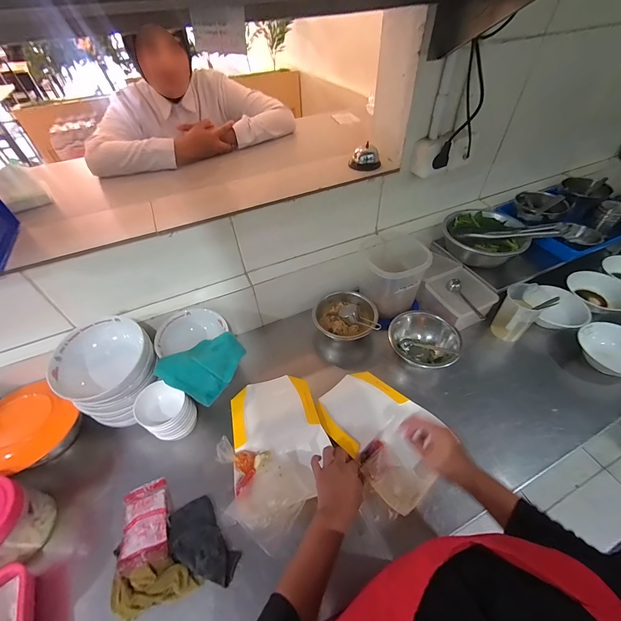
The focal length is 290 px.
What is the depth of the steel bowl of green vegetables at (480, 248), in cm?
82.7
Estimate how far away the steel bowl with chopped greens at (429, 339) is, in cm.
72.1
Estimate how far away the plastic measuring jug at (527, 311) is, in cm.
74.2
